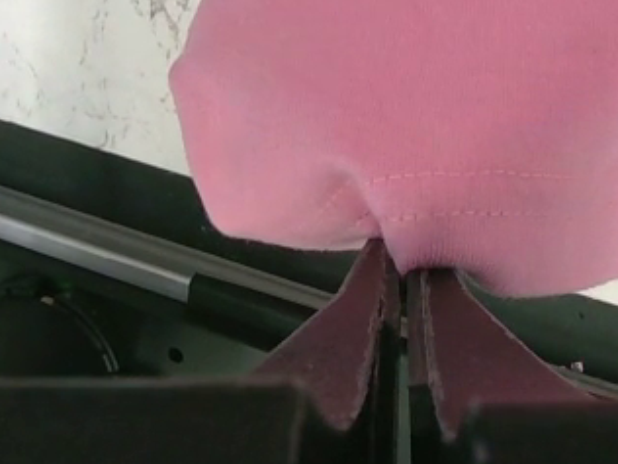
Prompt: Please estimate how far pixel [353, 386] lies from pixel [325, 271]. Give it in cm. Return JSON.
Response: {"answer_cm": 20.2}

Prompt: pixel [353, 386] or pixel [605, 286] nearer to camera
Return JSON.
Response: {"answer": "pixel [353, 386]"}

Prompt: Depth of pixel [237, 269] from the viewer? Give it in cm. Return JSON.
Response: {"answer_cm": 29.1}

Prompt: If you stretched a string from pixel [237, 269] straight to pixel [425, 341], how long would it be? Give it in cm. Return JSON.
Response: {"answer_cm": 20.3}

Prompt: Of the two, pixel [325, 271] and pixel [425, 341], which one is farther back? Return JSON.
Response: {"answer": "pixel [325, 271]"}

Prompt: hey which is further back, pixel [577, 302] or pixel [69, 290]
Return JSON.
Response: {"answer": "pixel [69, 290]"}

